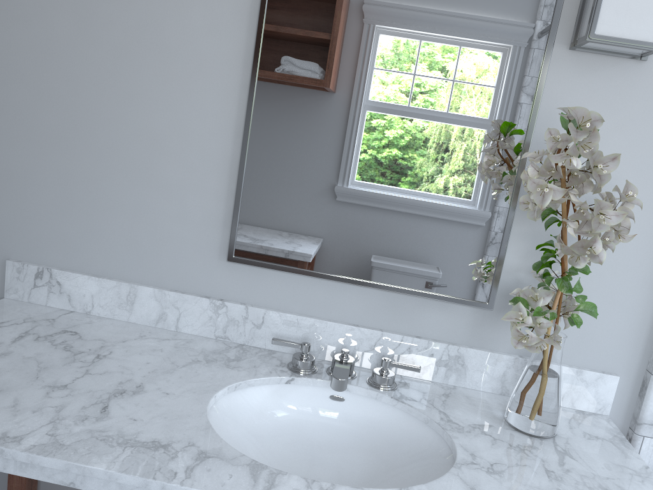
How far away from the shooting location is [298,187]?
4.67 ft

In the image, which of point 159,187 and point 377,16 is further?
point 159,187

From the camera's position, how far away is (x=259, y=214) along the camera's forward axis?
1448 millimetres

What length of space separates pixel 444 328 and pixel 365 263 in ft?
0.89

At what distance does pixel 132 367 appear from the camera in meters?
1.30

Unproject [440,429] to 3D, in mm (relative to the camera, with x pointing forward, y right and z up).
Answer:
(1255, 254, -408)

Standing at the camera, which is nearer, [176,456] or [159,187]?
[176,456]

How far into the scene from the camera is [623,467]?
1.21 m

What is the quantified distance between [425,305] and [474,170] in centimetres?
37

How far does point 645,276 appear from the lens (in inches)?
55.1

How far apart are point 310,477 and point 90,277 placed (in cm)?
80

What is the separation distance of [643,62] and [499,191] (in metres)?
0.43

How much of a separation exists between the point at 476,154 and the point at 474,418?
2.05 feet

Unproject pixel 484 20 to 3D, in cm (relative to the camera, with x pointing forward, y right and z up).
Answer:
(131, 37, 52)

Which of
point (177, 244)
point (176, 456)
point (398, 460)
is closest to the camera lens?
point (176, 456)

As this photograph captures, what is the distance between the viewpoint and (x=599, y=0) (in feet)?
3.99

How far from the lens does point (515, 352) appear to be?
1469 millimetres

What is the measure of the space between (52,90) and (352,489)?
123 cm

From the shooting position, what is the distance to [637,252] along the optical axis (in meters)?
1.39

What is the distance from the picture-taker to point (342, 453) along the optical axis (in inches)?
52.5

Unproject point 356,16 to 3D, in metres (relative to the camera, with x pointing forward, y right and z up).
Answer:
(1.34, 0.07, 0.54)

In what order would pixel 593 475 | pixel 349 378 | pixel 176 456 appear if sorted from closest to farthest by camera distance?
pixel 176 456
pixel 593 475
pixel 349 378
